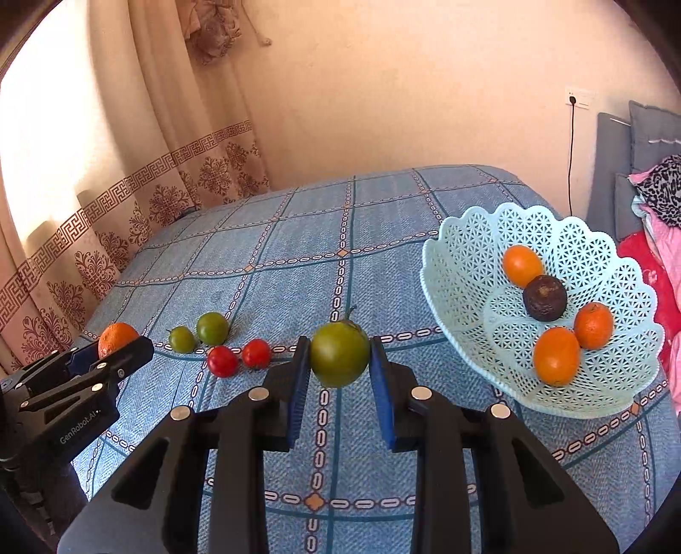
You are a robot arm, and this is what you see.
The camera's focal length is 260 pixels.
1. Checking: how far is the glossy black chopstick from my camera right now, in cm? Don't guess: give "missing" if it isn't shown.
missing
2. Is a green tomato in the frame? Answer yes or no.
yes
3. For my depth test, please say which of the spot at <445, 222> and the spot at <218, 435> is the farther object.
Depth comparison of the spot at <445, 222> and the spot at <218, 435>: the farther is the spot at <445, 222>.
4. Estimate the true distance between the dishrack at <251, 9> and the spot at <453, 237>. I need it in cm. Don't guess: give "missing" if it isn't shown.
missing
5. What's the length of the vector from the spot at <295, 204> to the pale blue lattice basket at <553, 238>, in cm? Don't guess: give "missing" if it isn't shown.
Measured point to point, the spot at <295, 204> and the pale blue lattice basket at <553, 238> are 41.2 centimeters apart.
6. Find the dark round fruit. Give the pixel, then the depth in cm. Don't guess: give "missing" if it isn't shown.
<545, 298>, 15.6 centimeters
